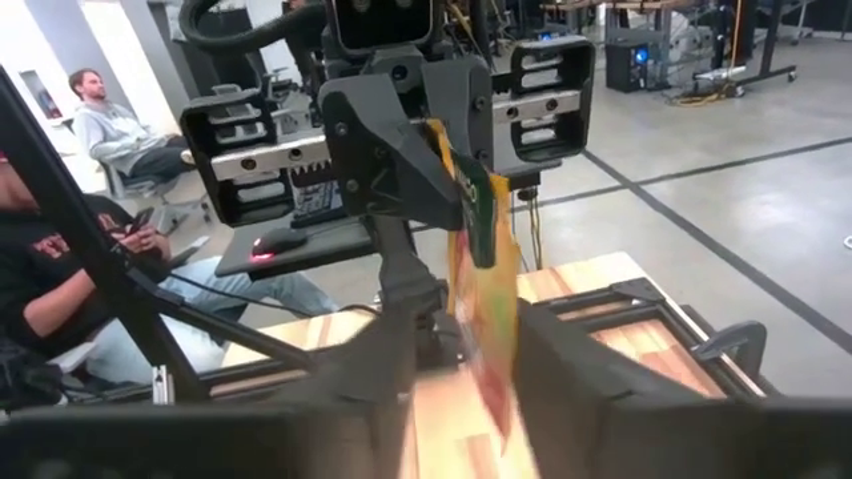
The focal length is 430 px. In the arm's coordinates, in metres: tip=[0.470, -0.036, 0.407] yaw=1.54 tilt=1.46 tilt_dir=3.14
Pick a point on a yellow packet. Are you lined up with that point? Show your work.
Yellow packet: pixel (483, 334)
Where the gripper would land if lowered vertically: (468, 343)
Gap right in the picture ≈ 0.004 m
Gap up in the picture ≈ 0.002 m
Picture right, in the arm's axes = (cos(yaw), sin(yaw)) = (cos(1.54), sin(1.54)) = (0.031, 1.000)
Picture up, in the arm's axes = (-sin(yaw), cos(yaw)) = (-1.000, 0.031)
Move = gap right × picture right + gap up × picture up = 0.004 × (0.031, 1.000) + 0.002 × (-1.000, 0.031) = (-0.002, 0.004) m
Target = tip + move = (0.470, -0.036) + (-0.002, 0.004) = (0.468, -0.032) m
Length of the move = √((-0.002)² + 0.004²) = 0.004 m
Lined up (within 0.02 m)? 0.004 < 0.02, so yes
